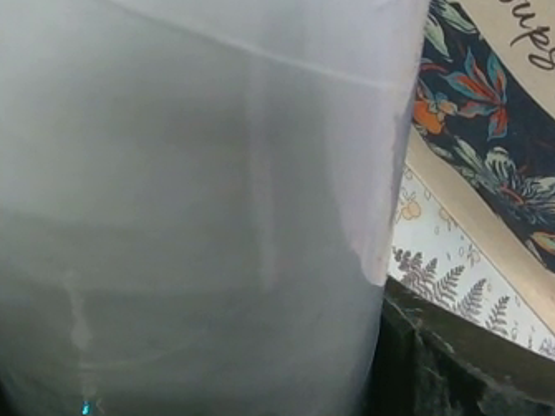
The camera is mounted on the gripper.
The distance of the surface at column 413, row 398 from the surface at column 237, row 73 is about 2.3 inches.
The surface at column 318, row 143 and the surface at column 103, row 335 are 1.3 inches apart.
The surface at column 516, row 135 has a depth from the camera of 13.6 inches.
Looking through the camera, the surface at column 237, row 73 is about 2.4 inches away.
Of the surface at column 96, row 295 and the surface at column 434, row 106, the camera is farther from the surface at column 434, row 106.
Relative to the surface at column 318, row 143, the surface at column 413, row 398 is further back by 1.1 inches.
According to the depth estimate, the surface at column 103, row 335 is 2.9 inches from the camera.
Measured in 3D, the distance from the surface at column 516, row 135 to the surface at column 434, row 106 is 2.1 inches.
